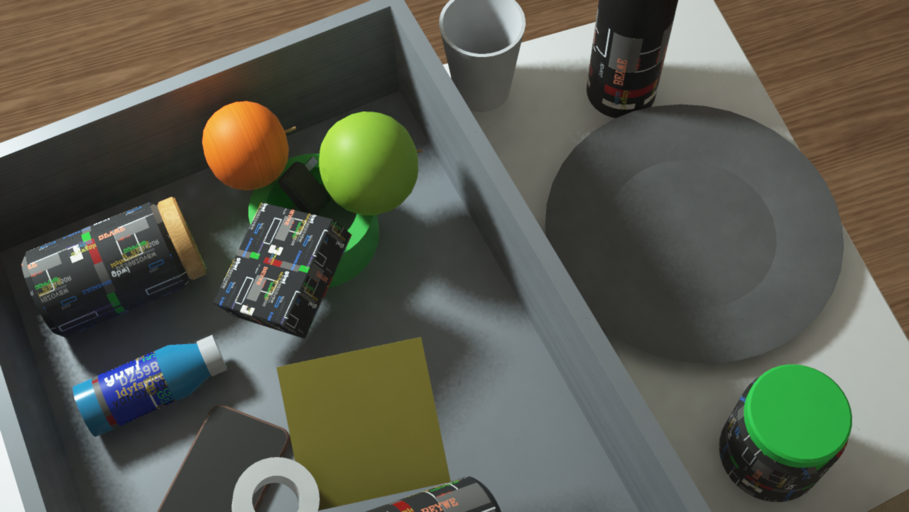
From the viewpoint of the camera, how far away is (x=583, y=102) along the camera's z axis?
1.02 m

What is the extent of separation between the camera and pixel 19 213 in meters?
0.92

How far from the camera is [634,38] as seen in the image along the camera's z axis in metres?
0.91

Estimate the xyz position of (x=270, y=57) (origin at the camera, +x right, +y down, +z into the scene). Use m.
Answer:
(-0.149, -0.160, 0.906)

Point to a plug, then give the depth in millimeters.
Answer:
(305, 188), 908 millimeters

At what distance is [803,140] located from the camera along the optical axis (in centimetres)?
180.1

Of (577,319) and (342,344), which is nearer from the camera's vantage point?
(577,319)

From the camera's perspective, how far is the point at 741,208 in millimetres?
959

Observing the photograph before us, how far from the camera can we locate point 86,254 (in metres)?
0.87

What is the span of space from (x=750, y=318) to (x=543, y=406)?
0.602 feet

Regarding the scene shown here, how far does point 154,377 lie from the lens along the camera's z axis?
0.85 m

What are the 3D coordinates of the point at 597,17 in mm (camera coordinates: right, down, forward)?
(119, -198, 929)

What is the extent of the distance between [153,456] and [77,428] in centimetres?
6.7

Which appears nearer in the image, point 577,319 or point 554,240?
point 577,319

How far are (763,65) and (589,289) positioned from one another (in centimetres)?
109.4

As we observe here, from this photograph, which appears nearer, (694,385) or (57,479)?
(57,479)

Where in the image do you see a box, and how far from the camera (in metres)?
[282, 269], 0.840 metres

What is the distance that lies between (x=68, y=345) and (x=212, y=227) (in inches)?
6.01

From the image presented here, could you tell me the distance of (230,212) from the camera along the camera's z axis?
96.7 cm
